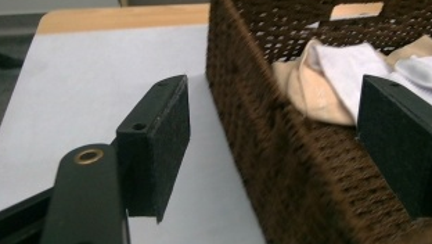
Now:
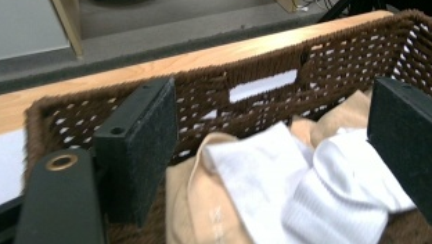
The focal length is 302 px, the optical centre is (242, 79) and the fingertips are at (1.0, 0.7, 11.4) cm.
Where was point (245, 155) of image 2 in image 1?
[342, 57]
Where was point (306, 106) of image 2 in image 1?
[383, 38]
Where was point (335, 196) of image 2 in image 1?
[418, 86]
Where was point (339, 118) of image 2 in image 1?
[409, 52]
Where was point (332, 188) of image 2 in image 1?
[415, 81]
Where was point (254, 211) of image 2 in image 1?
[349, 94]
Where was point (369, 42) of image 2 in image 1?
out of view
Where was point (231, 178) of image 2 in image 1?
[331, 70]
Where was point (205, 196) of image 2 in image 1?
[311, 80]
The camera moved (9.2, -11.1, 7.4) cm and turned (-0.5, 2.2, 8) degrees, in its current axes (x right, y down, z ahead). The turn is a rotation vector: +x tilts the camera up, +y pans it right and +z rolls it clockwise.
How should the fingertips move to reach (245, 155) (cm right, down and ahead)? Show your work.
In image 1: (342, 57)
Lens distortion: small
Without the rotation = (342, 57) rotated by (0.5, -2.2, -8) degrees = (325, 42)
Parallax in y = 42 - 155 = -113 px
Pixels from centre = 42 - 79 = -37 px
Depth = (focal length · move down - pixels from centre · move ahead) / parallax = (302 · (-11.1) - (-37) · 7.4) / (-113) = (-3352.2 - (-273.8)) / (-113) = -3078.4 / (-113) = 27.2 cm
Right of the camera = (x - centre x) · depth / focal length = (245 - 242) · 27.2 / 302 = 0.3 cm
Down from the camera = (y - centre y) · depth / focal length = (155 - 79) · 27.2 / 302 = 6.8 cm
From the fingertips = (right, down, depth) - fingertips = (0.3, 6.8, 27.2) - (1.0, 0.7, 11.4) = (-0.7, 6.1, 15.8) cm
Is that point where the fingertips would close? no
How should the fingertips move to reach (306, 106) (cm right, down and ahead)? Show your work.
In image 1: (383, 38)
Lens distortion: small
Without the rotation = (383, 38) rotated by (0.5, -2.2, -8) degrees = (362, 18)
Parallax in y = 18 - 106 = -88 px
Pixels from centre = 18 - 79 = -61 px
Depth = (focal length · move down - pixels from centre · move ahead) / parallax = (302 · (-11.1) - (-61) · 7.4) / (-88) = (-3352.2 - (-451.4)) / (-88) = -2900.8 / (-88) = 33.0 cm
Right of the camera = (x - centre x) · depth / focal length = (306 - 242) · 33.0 / 302 = 7.0 cm
Down from the camera = (y - centre y) · depth / focal length = (106 - 79) · 33.0 / 302 = 3.0 cm
From the fingertips = (right, down, depth) - fingertips = (7.0, 3.0, 33.0) - (1.0, 0.7, 11.4) = (6.0, 2.3, 21.6) cm
Is that point where the fingertips would close? no
